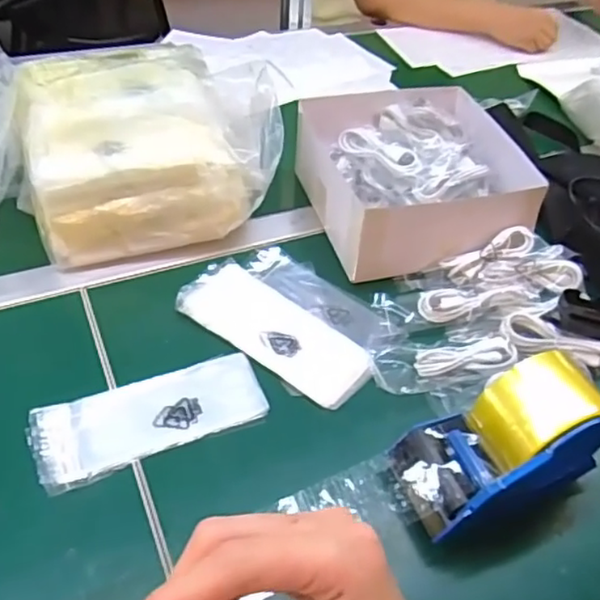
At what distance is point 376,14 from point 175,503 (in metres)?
0.94

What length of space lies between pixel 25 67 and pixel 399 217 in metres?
0.41

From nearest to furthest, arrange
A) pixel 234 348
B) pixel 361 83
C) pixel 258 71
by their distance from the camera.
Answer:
pixel 234 348 → pixel 258 71 → pixel 361 83

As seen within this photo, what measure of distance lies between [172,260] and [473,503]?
0.39 m

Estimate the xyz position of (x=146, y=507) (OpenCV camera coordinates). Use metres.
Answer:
(-0.109, 0.148, 0.467)

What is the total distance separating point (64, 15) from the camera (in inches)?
63.21

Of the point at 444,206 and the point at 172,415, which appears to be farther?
the point at 444,206

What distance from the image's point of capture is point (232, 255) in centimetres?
64.0

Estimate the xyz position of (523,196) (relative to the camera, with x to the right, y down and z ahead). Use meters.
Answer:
(0.226, -0.104, 0.629)

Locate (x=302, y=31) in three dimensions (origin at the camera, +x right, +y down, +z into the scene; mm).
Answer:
(4, -442, 1049)

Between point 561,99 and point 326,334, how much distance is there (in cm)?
58.8

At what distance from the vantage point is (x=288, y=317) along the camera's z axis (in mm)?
586

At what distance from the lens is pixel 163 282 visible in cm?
61.8

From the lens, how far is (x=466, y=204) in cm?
62.0

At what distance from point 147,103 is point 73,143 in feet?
0.26

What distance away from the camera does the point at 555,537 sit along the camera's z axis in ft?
1.51

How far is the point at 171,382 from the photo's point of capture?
1.773 feet

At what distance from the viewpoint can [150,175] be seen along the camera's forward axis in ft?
1.91

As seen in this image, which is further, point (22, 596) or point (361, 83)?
point (361, 83)

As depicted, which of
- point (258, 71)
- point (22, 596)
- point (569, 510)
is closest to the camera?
point (22, 596)

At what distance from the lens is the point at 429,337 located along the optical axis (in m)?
0.58

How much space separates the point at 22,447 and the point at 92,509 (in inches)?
3.09

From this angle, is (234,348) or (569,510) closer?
(569,510)
